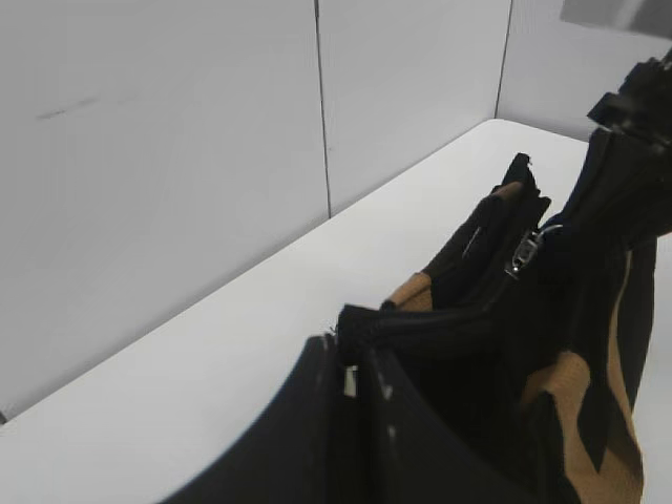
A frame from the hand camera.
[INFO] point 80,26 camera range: 35.3cm.
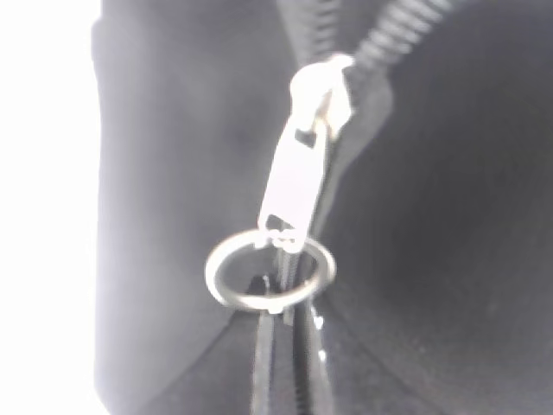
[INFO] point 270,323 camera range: 9.1cm.
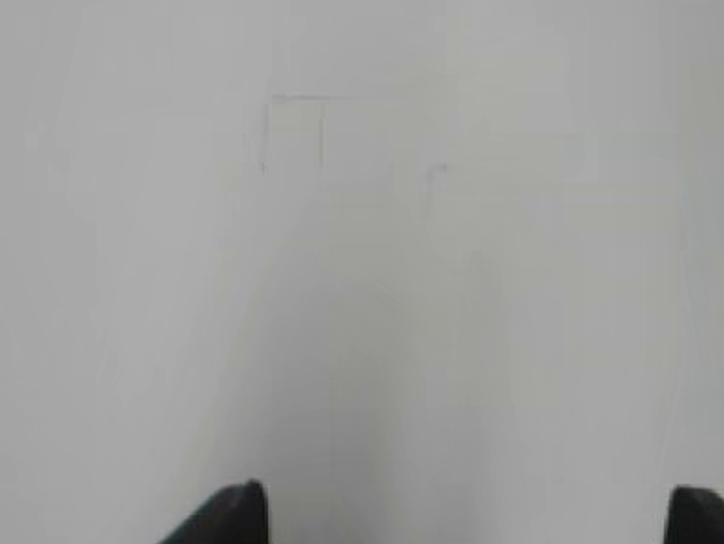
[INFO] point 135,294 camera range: 40.1cm.
